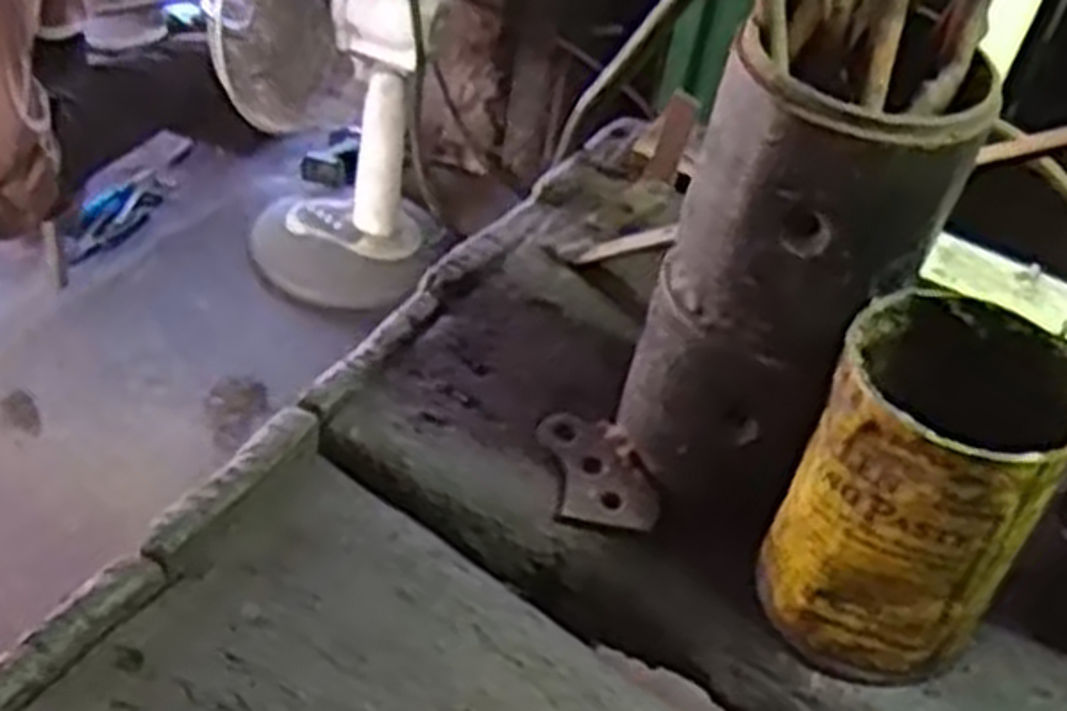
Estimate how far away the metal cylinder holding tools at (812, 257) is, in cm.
44.8
